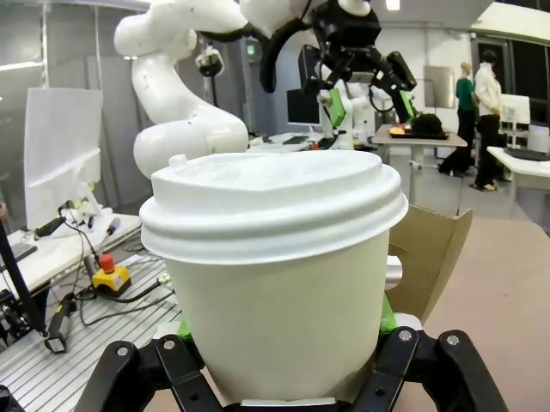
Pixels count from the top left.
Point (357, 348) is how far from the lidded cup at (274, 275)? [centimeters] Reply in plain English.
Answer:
From the lidded cup at (274, 275) to point (357, 348) it is 4.2 centimeters.
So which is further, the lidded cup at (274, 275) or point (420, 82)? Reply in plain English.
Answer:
Seen from the camera, of the lidded cup at (274, 275) and point (420, 82) the further one is point (420, 82).
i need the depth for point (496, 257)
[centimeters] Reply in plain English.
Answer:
The camera is separated from point (496, 257) by 46.6 centimeters.
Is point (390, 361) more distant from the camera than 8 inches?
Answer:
no
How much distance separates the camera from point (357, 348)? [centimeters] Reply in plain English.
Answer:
Along the camera's viewing axis, point (357, 348) is 8.8 centimeters out.
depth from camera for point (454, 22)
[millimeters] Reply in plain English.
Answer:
From where the picture was taken, point (454, 22) is about 4328 millimeters away.
